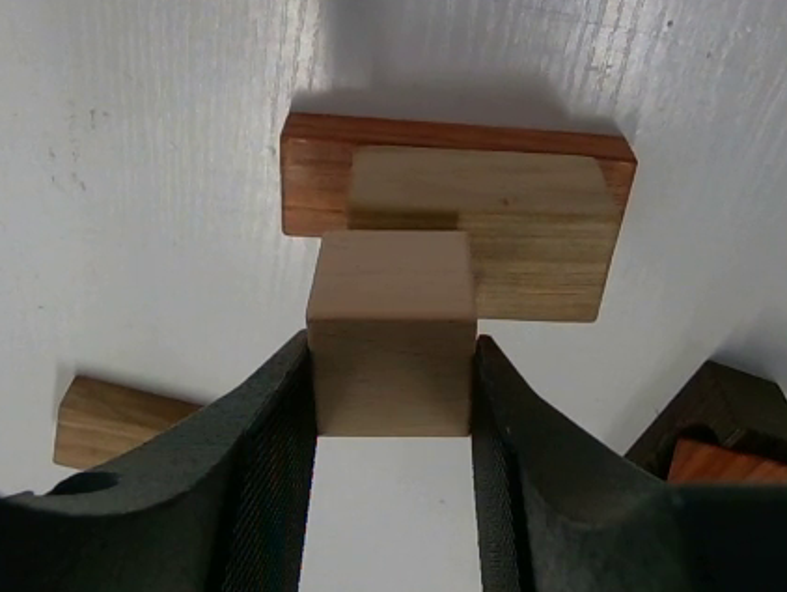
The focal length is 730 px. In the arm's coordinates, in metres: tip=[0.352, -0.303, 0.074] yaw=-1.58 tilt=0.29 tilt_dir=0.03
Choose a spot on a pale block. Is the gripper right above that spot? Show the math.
Pale block: pixel (392, 310)
Where the gripper would land: (395, 347)
Offset right in the image: about 0.001 m
Offset up in the image: about 0.022 m
Image right, in the arm's axes = (cos(yaw), sin(yaw)) = (cos(-1.58), sin(-1.58)) = (-0.009, -1.000)
Image up, in the arm's axes = (-sin(yaw), cos(yaw)) = (1.000, -0.009)
Move = offset right * image right + offset up * image up = 0.001 * (-0.009, -1.000) + 0.022 * (1.000, -0.009) = (0.022, -0.001) m
Target = tip + move = (0.352, -0.303) + (0.022, -0.001) = (0.374, -0.304) m
Length of the move = sqrt(0.022^2 + (-0.001)^2) = 0.022 m
Lined up (within 0.02 m)? 0.022 >= 0.02, so no
